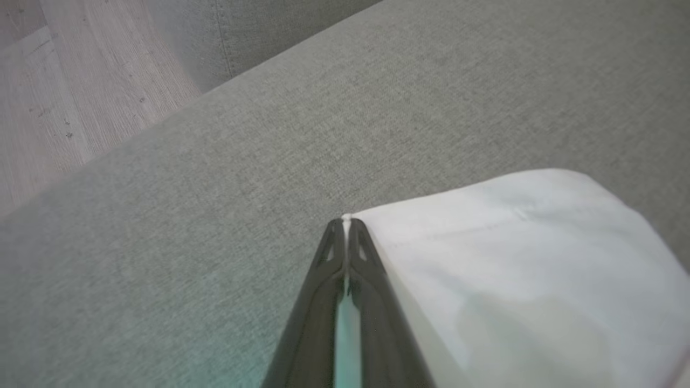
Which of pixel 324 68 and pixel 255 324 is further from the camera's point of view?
pixel 324 68

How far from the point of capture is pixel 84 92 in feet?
1.76

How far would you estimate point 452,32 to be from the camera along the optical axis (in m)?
0.14

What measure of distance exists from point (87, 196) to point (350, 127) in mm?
126

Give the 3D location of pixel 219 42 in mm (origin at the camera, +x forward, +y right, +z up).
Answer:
(232, -113, 146)

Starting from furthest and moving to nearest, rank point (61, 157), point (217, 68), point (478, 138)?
point (61, 157) > point (217, 68) > point (478, 138)

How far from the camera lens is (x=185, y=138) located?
12.4 cm

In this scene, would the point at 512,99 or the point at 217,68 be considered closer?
the point at 512,99

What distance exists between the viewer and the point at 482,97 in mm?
123

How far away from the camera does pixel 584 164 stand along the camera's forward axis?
11.2 centimetres

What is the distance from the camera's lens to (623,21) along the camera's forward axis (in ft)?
0.46

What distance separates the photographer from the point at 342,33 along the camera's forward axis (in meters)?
0.14

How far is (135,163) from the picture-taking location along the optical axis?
121 mm

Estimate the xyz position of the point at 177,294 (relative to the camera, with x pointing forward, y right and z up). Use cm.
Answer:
(10.0, -6.5, -3.5)

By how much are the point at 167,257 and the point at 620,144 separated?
0.671 ft

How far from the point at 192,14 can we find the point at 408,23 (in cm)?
19.2

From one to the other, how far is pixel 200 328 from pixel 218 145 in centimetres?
7.8

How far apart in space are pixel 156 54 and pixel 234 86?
0.62 metres

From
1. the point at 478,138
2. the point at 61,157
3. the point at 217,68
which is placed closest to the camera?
the point at 478,138

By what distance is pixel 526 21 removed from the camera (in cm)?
13.9

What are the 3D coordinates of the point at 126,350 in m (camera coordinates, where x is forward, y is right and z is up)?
(0.094, -0.082, -0.054)

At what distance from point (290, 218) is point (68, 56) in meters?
0.83

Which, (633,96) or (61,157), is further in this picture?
(61,157)
